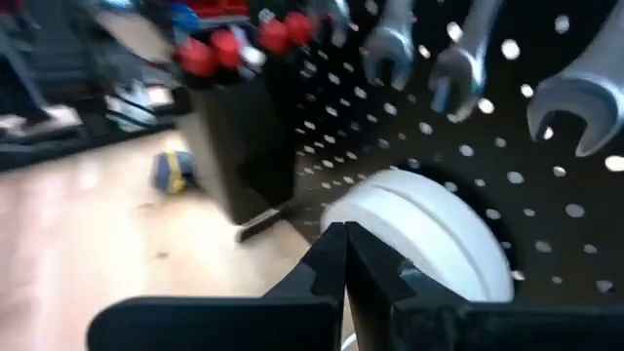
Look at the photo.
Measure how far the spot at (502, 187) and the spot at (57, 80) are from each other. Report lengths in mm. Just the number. 553
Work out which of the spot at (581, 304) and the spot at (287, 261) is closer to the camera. spot at (581, 304)
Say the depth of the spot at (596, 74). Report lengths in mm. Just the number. 91
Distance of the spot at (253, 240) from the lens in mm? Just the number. 401
